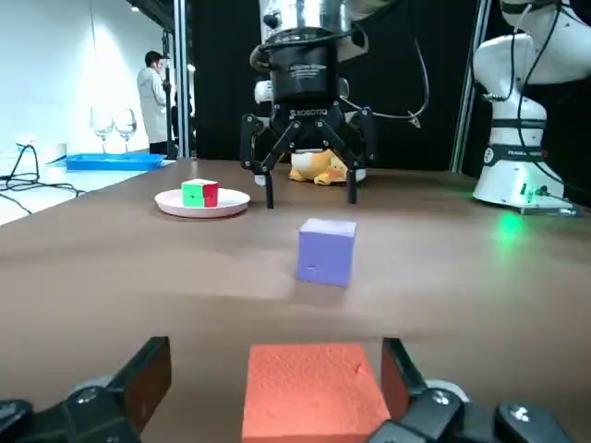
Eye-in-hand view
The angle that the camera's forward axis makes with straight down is 74°.
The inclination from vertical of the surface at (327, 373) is 89°.
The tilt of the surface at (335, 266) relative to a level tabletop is 88°.
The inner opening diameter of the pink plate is 16 cm.
